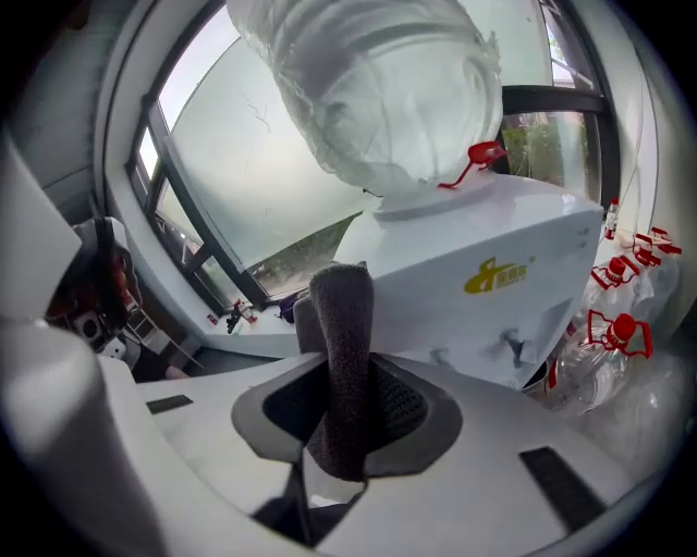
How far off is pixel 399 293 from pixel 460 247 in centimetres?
5.6

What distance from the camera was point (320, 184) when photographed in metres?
0.747

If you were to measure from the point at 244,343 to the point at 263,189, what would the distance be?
126.1 cm

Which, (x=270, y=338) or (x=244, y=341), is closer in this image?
(x=270, y=338)

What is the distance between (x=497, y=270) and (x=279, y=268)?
132.6 cm

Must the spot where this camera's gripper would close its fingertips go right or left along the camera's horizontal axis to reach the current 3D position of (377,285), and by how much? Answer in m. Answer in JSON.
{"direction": "right", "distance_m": 0.028}

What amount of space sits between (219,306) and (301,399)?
7.529ft

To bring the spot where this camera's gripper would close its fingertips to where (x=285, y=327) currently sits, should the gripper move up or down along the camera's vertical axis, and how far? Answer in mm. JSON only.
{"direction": "down", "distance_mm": 295}

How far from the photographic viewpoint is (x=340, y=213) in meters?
0.822

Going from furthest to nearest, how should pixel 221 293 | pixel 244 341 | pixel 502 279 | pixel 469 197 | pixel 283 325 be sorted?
pixel 221 293 > pixel 244 341 > pixel 283 325 > pixel 469 197 > pixel 502 279

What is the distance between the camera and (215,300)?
166.5 cm

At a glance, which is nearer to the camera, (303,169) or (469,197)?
(469,197)

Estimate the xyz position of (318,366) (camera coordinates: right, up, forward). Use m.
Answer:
(-0.018, -0.052, 0.085)

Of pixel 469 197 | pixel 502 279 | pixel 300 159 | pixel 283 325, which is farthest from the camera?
pixel 283 325

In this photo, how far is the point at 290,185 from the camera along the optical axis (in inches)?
30.47

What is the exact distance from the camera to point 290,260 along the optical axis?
117.5 cm

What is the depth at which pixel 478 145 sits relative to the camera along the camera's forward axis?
0.103 metres

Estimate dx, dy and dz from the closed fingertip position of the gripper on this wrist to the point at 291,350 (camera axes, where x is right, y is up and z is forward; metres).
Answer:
(-0.403, -0.490, 0.947)

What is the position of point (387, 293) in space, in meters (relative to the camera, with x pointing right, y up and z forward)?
(0.030, -0.016, 0.129)

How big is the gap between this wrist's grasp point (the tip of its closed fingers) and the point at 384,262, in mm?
76

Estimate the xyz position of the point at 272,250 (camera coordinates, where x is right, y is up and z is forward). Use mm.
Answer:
(-526, 153, 1059)

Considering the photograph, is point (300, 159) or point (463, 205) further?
point (300, 159)

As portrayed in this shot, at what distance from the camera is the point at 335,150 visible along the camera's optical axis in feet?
0.476

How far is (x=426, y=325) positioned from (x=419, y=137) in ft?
0.544

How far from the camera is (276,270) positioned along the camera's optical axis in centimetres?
126.4

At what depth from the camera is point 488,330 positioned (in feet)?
0.441

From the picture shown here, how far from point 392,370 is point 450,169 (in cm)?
17.5
